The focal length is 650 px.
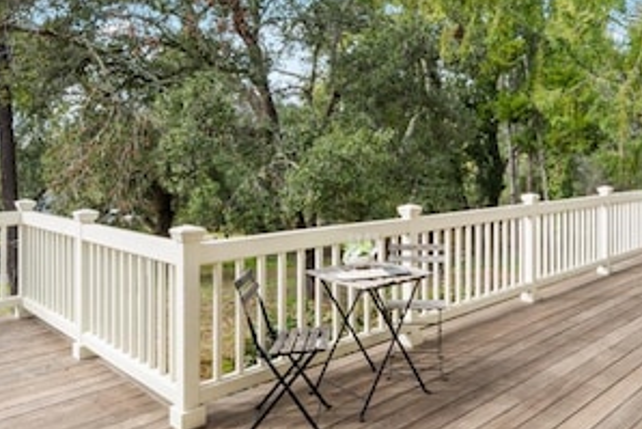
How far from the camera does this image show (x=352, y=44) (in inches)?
434

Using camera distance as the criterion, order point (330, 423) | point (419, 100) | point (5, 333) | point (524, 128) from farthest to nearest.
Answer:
1. point (524, 128)
2. point (419, 100)
3. point (5, 333)
4. point (330, 423)

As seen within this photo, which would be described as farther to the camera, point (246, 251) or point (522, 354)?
point (522, 354)

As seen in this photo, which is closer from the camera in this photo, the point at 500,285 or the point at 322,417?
the point at 322,417

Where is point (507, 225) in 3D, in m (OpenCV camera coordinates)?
(1.68, 0.09, 5.63)

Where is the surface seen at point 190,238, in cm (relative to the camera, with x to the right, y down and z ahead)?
(-64, 11, 335)

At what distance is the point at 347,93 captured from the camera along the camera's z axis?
11.3 m

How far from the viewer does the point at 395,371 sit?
13.7 feet

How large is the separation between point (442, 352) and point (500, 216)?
59.1 inches

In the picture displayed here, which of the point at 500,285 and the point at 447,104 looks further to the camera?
the point at 447,104

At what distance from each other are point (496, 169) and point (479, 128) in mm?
1744

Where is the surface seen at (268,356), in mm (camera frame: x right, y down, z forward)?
(-244, 695, 3304)

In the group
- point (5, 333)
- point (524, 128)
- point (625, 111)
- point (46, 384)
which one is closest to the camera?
point (46, 384)

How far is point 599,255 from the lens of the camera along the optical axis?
698 cm

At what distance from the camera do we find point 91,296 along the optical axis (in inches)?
179

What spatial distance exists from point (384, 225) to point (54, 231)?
2.52 metres

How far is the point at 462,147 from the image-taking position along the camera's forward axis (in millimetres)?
14371

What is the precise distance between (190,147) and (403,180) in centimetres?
432

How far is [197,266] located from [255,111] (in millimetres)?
7179

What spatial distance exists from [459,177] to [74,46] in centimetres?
884

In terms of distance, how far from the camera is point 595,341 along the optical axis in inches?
184

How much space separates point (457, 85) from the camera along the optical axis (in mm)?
14138

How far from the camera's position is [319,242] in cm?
402
